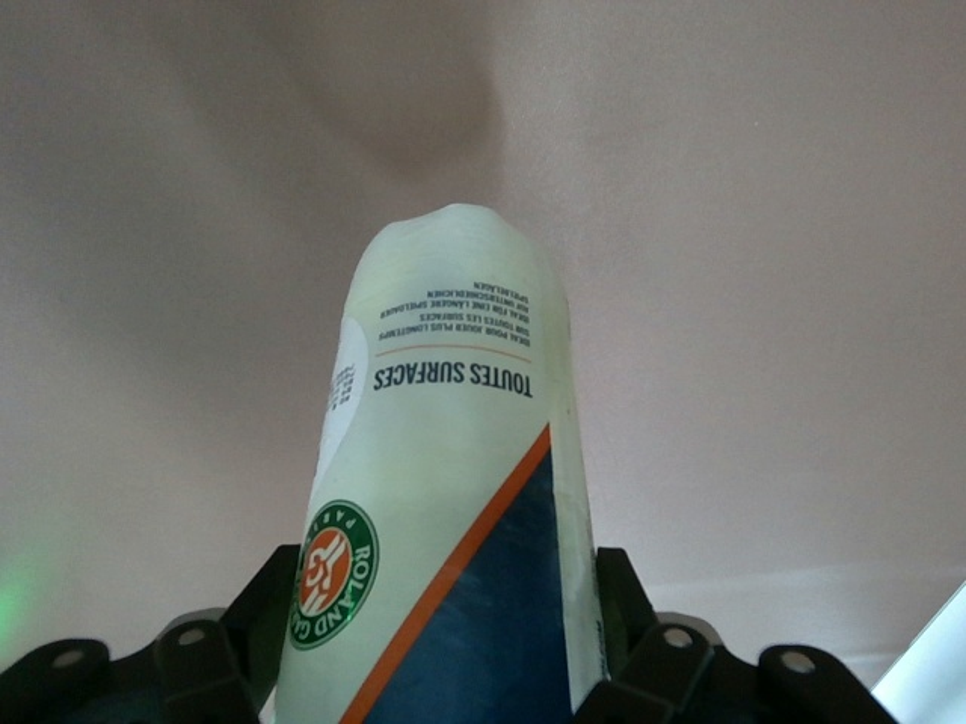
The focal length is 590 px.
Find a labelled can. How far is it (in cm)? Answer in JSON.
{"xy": [444, 602], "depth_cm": 11.0}
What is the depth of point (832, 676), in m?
0.098
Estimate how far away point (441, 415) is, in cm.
12.7
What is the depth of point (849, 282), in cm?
30.8
